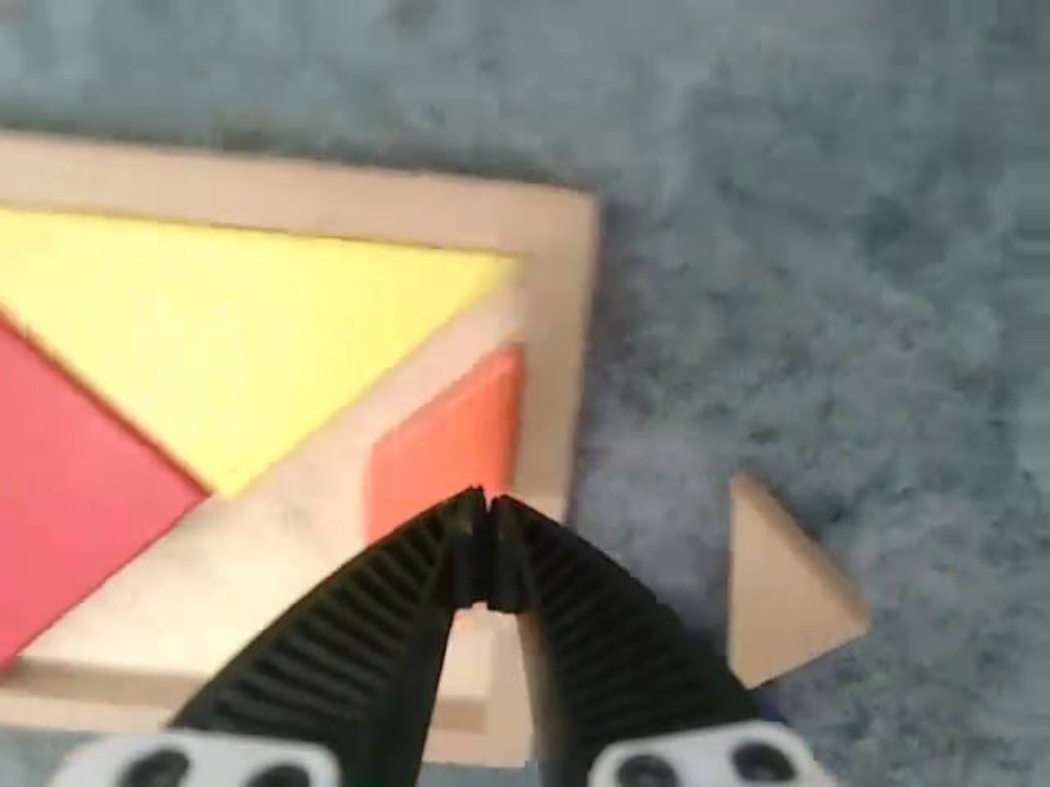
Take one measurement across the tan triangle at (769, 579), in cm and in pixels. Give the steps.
Real size ~ 3.2 cm
Opposite edges: (730, 504), (811, 659)
Size in the image = sqrt((811 - 730)**2 + (659 - 504)**2) = 175 px
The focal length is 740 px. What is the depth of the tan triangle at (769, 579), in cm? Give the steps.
Distance = focal length * real size / size in the image = 740 * 3.2 / 175 = 13.5 cm
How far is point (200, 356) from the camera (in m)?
0.12
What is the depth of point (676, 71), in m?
0.11
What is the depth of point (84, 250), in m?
0.12
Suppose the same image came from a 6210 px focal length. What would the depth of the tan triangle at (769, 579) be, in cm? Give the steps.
Distance = focal length * real size / size in the image = 6210 * 3.2 / 175 = 113.6 cm
